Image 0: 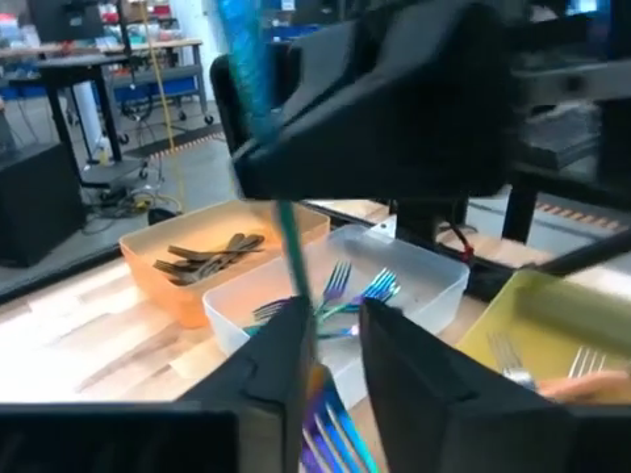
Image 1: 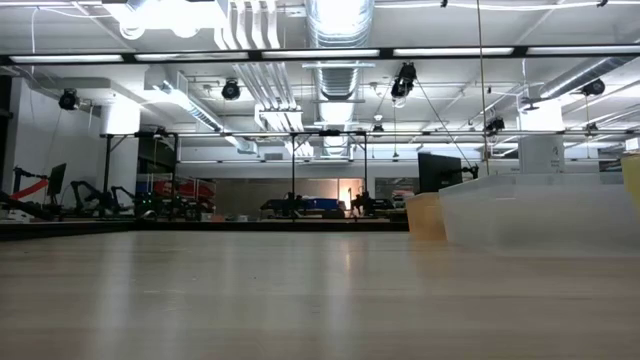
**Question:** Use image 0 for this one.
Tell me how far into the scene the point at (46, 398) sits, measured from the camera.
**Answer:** roughly 1.4 feet

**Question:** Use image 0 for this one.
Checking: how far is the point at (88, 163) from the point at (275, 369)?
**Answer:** roughly 13.3 feet

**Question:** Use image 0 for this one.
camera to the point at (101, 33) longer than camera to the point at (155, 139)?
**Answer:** no

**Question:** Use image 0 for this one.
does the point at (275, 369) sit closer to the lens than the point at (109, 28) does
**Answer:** yes

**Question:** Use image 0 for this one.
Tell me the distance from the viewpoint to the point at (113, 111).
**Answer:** roughly 11.6 feet

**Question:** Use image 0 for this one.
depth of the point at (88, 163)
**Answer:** roughly 11.7 feet

